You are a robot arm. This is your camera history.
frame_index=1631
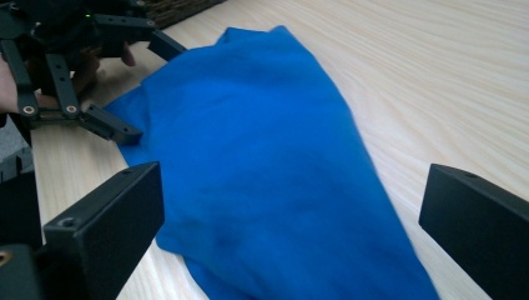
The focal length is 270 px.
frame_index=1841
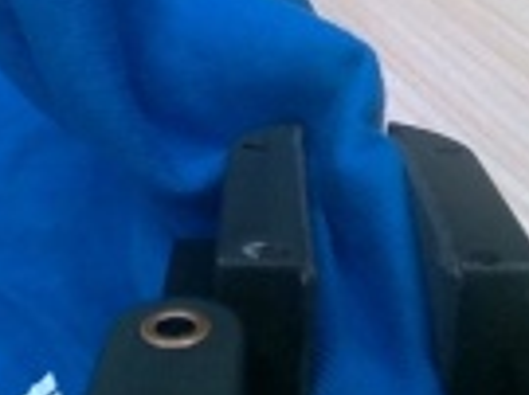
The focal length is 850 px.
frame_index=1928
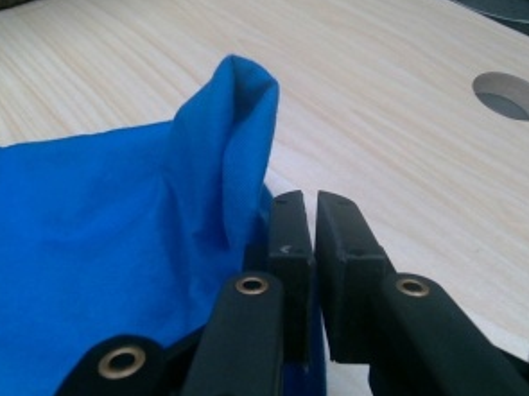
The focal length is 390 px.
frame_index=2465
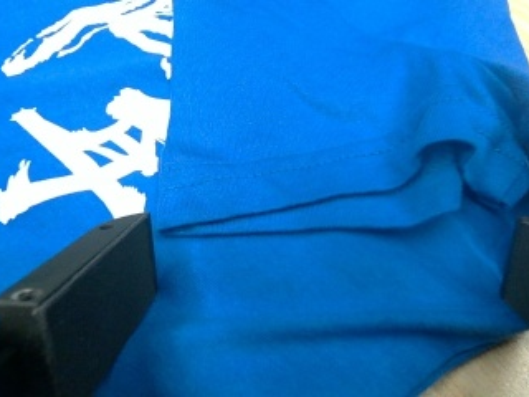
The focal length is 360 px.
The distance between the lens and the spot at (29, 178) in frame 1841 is 19.8 centimetres.
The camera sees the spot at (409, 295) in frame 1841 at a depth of 8.3 centimetres.
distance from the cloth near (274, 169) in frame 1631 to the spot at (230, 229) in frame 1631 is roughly 4.7 centimetres
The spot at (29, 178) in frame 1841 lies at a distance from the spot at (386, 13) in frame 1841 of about 10.9 centimetres.
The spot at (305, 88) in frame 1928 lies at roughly 24.5 centimetres from the camera.
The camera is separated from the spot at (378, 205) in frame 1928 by 19.4 centimetres.
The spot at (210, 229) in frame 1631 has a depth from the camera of 16.1 centimetres.
